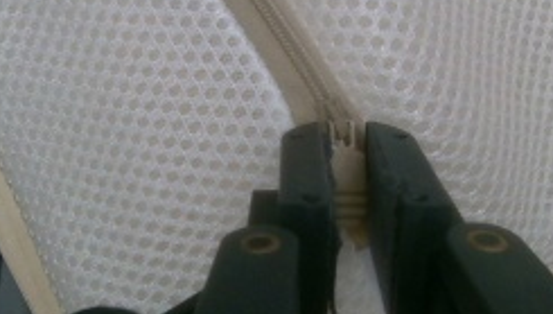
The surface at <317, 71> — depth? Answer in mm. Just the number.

96

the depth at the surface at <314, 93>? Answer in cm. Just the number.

9.6

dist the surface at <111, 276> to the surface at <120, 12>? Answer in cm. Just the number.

5.2

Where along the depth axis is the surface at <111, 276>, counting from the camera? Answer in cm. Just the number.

9.9

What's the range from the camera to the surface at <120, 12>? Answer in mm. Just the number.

98

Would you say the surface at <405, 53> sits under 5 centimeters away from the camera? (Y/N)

N

